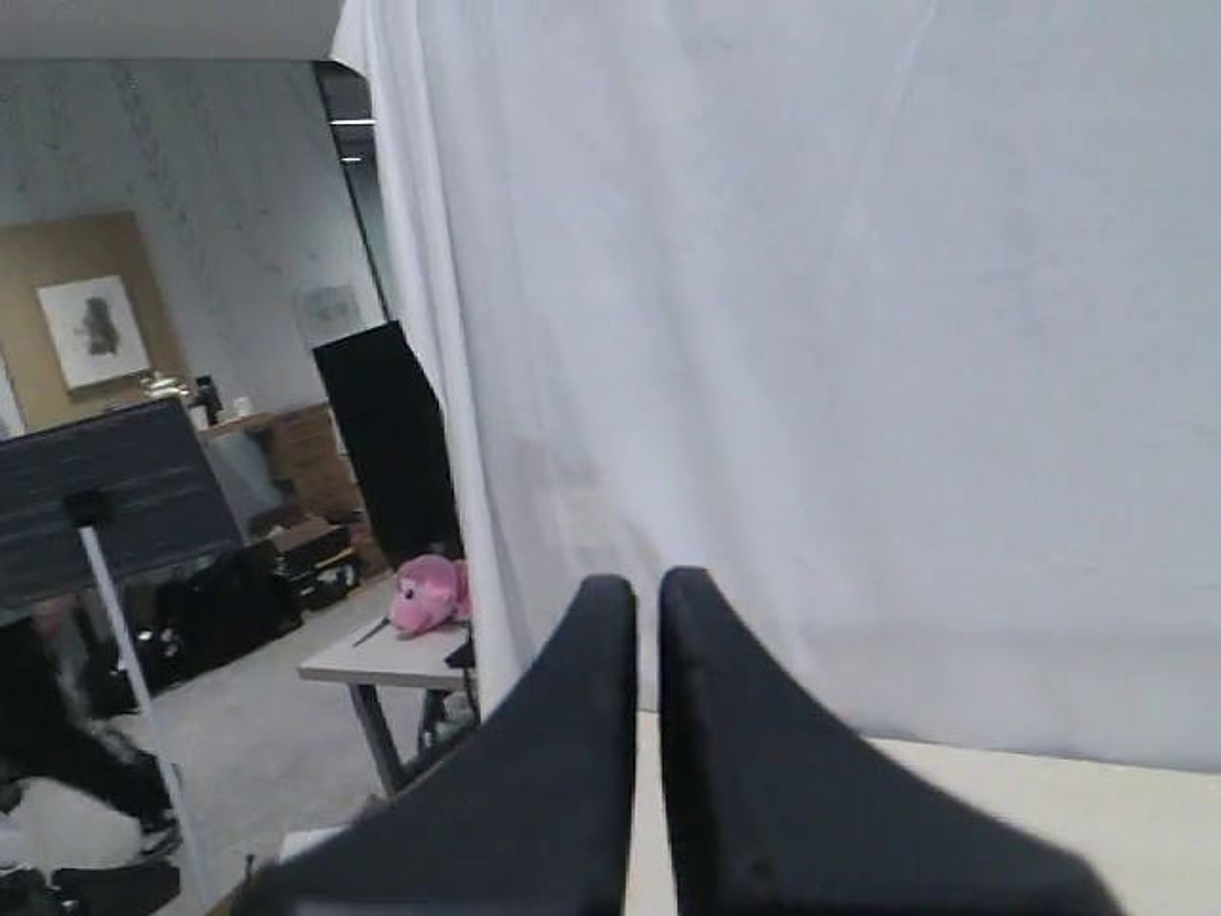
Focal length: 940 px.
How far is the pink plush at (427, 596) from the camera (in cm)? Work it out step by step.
Actual size: about 13.2 cm
Edges: (415, 557), (437, 624)
Size in pixels = sqrt((437 - 415)^2 + (624 - 557)^2) = 71 px
Distance = focal length * actual size / size in pixels = 940 * 13.2 / 71 = 174.8 cm
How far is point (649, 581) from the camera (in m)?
1.081
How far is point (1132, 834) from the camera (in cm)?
73.8
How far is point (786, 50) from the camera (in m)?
0.845
